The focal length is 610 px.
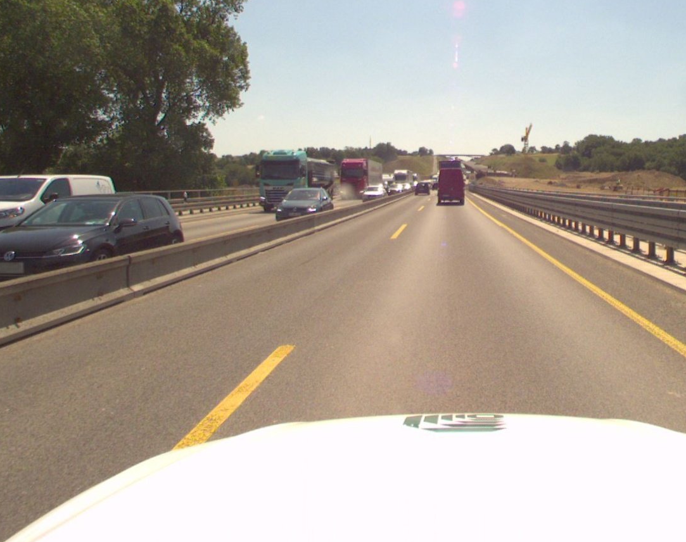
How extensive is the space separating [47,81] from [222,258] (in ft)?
216

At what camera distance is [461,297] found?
8273 mm

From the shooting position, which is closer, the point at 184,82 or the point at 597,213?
the point at 597,213

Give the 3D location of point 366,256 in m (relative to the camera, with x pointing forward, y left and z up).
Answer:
(13.53, -0.59, 0.34)

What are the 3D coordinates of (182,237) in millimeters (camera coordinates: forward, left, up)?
(13115, 3120, 736)

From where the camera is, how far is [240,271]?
11749 mm

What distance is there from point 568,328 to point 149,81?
174ft

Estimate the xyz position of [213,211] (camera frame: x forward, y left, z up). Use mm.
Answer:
(36429, 7039, 3434)

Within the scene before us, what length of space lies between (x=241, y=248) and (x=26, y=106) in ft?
210

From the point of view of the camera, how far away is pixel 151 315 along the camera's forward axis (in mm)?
8079

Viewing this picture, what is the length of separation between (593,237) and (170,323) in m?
11.9

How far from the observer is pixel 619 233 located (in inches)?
520

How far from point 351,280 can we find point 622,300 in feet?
13.9

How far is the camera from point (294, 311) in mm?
7875

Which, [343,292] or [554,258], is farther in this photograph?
[554,258]

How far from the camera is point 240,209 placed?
131 ft

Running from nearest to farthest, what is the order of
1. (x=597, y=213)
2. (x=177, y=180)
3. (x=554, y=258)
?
(x=554, y=258) → (x=597, y=213) → (x=177, y=180)

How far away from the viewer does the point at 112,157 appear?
56.5 metres

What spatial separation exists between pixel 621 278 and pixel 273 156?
29.8 meters

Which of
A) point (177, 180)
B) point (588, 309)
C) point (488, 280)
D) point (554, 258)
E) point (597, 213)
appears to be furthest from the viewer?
point (177, 180)

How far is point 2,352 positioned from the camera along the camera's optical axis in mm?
6590

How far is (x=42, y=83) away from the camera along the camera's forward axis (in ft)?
225
